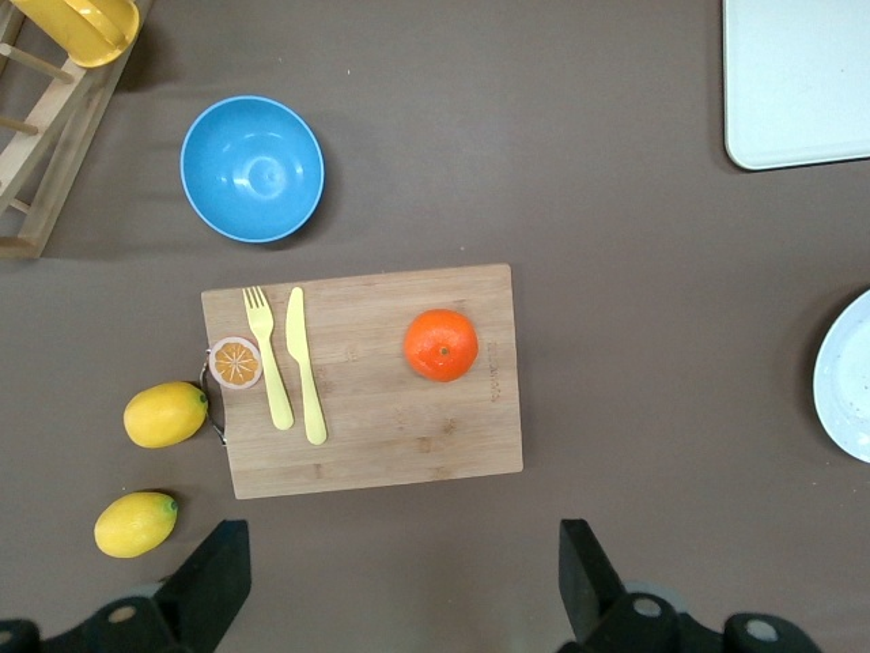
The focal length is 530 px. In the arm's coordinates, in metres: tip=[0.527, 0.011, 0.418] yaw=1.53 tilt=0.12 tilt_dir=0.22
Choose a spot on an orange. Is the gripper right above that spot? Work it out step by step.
Orange: at (442, 336)
Where the gripper would land: (417, 319)
Gap right in the image ≈ 0.025 m
Gap up in the image ≈ -0.014 m
Image right, in the arm's axes = (cos(yaw), sin(yaw)) = (cos(1.53), sin(1.53)) = (0.041, 0.999)
Image up, in the arm's axes = (-sin(yaw), cos(yaw)) = (-0.999, 0.041)
Move = gap right × image right + gap up × image up = 0.025 × (0.041, 0.999) + (-0.014) × (-0.999, 0.041) = (0.015, 0.024) m
New position = tip + move = (0.527, 0.011) + (0.015, 0.024) = (0.542, 0.035) m
Length of the move = √(0.015² + 0.024²) = 0.028 m
Lined up (within 0.02 m)? 0.028 ≥ 0.02, so no
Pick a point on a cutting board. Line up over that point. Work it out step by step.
Cutting board: at (400, 427)
Where the gripper would land: (417, 319)
Gap right in the image ≈ -0.023 m
Gap up in the image ≈ -0.127 m
Image right, in the arm's axes = (cos(yaw), sin(yaw)) = (cos(1.53), sin(1.53)) = (0.041, 0.999)
Image up, in the arm's axes = (-sin(yaw), cos(yaw)) = (-0.999, 0.041)
Move = gap right × image right + gap up × image up = -0.023 × (0.041, 0.999) + (-0.127) × (-0.999, 0.041) = (0.126, -0.028) m
New position = tip + move = (0.527, 0.011) + (0.126, -0.028) = (0.653, -0.017) m
Length of the move = √(0.126² + (-0.028)²) = 0.129 m
Already lined up (within 0.02 m)? 0.129 ≥ 0.02, so no
